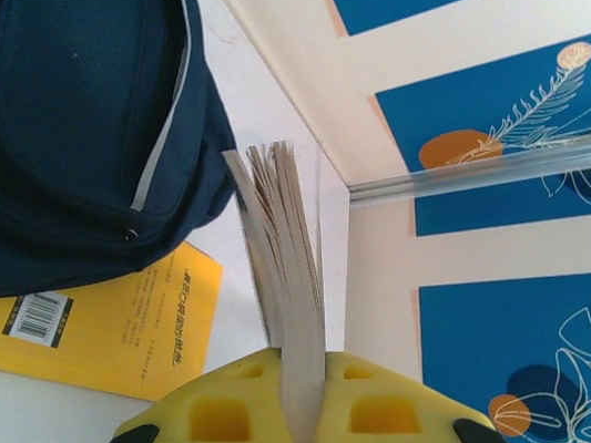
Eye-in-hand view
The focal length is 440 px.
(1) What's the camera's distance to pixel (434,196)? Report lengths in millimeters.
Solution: It's roughly 941 mm from the lens.
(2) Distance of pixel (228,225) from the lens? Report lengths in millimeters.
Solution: 519 mm.
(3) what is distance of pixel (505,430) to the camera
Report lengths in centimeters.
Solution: It's about 68.4 cm away.
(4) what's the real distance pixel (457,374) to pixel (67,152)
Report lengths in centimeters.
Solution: Straight line: 72.4 cm.
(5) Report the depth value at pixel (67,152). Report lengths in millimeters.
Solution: I'd say 230 mm.
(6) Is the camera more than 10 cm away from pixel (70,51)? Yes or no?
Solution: yes
